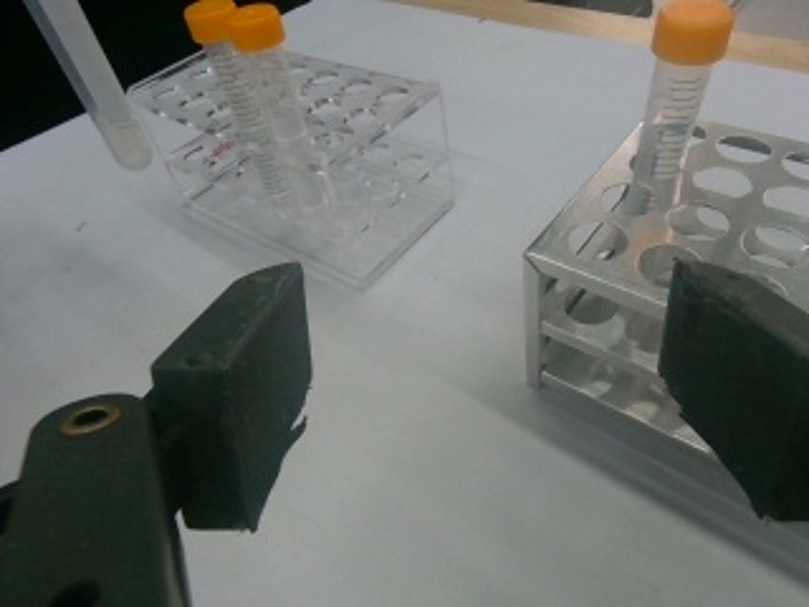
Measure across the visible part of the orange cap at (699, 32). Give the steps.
Actual size ~ 1.9 cm
Opposite edges: (656, 32), (729, 32)
Size in pixels = 729 - 656 = 73 px
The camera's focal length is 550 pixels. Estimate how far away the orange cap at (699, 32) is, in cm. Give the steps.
Depth = focal length * actual size / size in pixels = 550 * 1.9 / 73 = 14.3 cm
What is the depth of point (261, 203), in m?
0.29
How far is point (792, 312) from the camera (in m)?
0.08
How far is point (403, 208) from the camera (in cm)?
30.8
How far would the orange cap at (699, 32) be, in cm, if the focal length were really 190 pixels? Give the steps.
Depth = focal length * actual size / size in pixels = 190 * 1.9 / 73 = 4.9 cm
